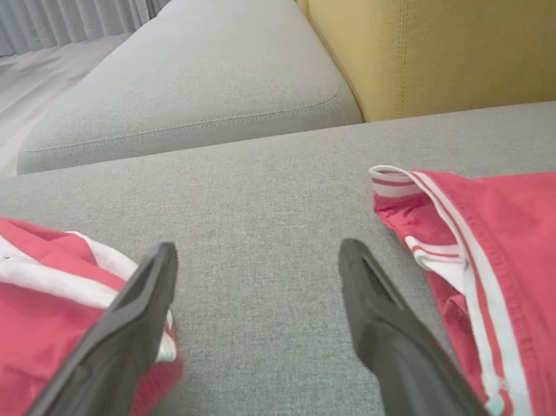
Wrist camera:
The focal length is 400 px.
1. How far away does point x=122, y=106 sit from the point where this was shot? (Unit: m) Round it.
Estimated at 0.63m.
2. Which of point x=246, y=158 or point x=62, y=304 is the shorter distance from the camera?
Point x=62, y=304 is closest.
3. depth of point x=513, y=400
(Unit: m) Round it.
Roughly 0.14m from the viewpoint.
